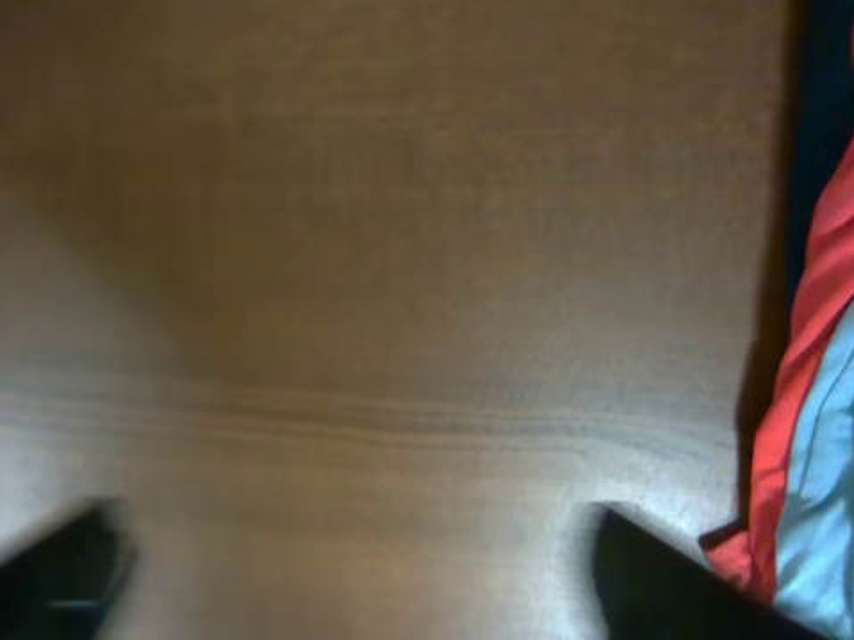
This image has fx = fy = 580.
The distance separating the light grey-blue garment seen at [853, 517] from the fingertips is 29.9 cm.
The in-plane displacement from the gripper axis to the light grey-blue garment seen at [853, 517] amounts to 23.5 cm right and 12.6 cm down.
